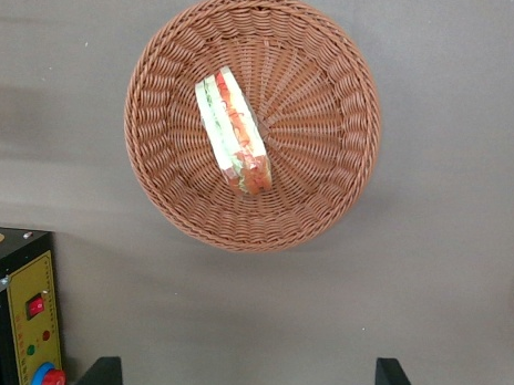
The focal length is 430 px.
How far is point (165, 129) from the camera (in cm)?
53.8
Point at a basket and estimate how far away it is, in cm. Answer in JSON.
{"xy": [337, 176], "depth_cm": 53.6}
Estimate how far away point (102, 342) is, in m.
0.647
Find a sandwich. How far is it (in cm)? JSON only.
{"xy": [234, 132], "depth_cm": 44.5}
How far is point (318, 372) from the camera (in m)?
0.648
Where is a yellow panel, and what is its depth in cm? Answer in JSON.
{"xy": [28, 321], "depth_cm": 54.4}
